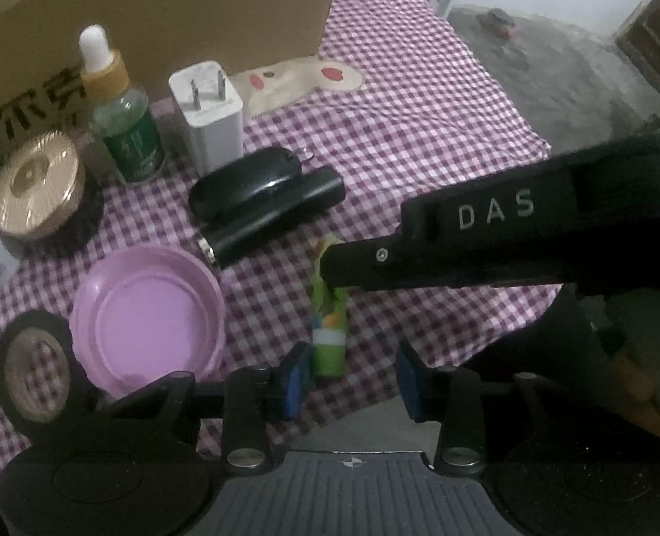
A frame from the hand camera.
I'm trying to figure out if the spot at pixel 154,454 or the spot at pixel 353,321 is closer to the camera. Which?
Looks like the spot at pixel 154,454.
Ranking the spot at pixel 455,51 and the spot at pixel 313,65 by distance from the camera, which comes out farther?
The more distant is the spot at pixel 455,51.
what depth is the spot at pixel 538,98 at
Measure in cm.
I'd say 104 cm.
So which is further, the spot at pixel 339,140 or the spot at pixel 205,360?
The spot at pixel 339,140, I'd say.
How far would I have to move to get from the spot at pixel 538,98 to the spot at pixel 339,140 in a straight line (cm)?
That's roughly 122 cm.
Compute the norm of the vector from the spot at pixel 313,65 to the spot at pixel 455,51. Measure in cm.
Estimated: 14 cm.
